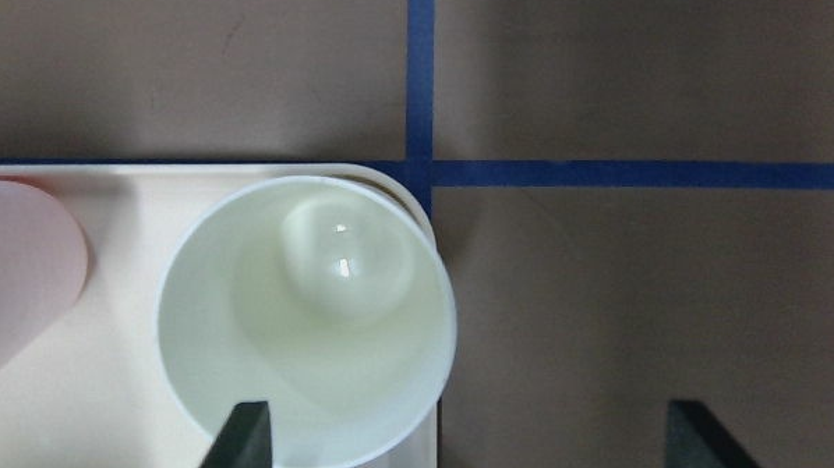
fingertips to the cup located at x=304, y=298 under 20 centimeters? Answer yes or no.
Yes.

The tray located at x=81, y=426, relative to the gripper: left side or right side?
left

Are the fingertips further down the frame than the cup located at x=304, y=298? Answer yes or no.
Yes.

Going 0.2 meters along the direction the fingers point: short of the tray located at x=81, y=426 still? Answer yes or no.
No.

